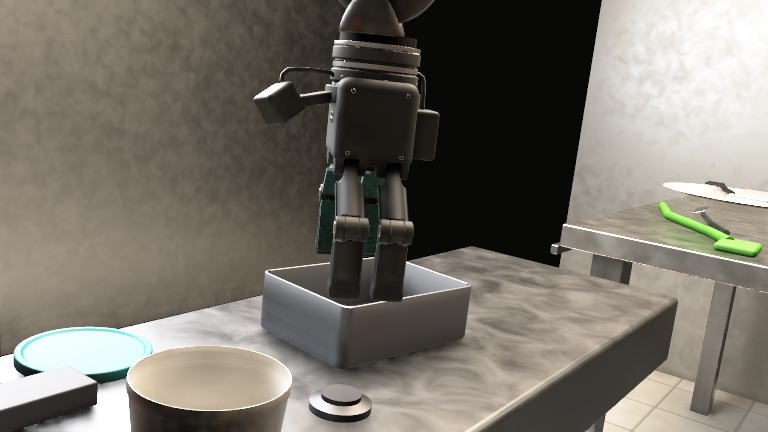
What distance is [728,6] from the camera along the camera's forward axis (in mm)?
3079

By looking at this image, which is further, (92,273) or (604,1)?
(604,1)

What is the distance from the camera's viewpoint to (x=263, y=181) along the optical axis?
145.17 inches

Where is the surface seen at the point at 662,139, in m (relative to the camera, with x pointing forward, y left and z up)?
(3.277, -1.245, 0.342)

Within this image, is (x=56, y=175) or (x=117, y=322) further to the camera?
(x=117, y=322)

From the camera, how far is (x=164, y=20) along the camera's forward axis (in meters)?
3.033

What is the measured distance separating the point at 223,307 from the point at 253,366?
0.949 ft

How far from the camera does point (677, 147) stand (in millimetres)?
3243

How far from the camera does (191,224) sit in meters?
3.362

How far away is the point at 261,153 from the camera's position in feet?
11.934

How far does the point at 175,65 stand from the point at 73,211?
0.748 m

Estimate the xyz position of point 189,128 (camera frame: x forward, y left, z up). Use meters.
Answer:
(3.246, 0.862, 0.388)

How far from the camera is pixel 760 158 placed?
10.021ft

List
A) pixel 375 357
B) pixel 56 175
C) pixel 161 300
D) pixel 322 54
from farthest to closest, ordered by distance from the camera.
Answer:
pixel 322 54 → pixel 161 300 → pixel 56 175 → pixel 375 357

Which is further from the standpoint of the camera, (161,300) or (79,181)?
(161,300)

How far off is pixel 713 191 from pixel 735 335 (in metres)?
0.855

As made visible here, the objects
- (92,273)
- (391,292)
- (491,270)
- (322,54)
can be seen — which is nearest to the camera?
(391,292)

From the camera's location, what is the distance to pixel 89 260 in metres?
2.967

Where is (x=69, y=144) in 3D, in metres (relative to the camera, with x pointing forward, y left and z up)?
(2.798, 1.201, 0.273)

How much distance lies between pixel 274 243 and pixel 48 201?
4.237 feet

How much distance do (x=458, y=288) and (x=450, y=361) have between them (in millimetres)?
78

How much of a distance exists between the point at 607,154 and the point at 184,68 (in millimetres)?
1956

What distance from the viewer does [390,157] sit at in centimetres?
50.8
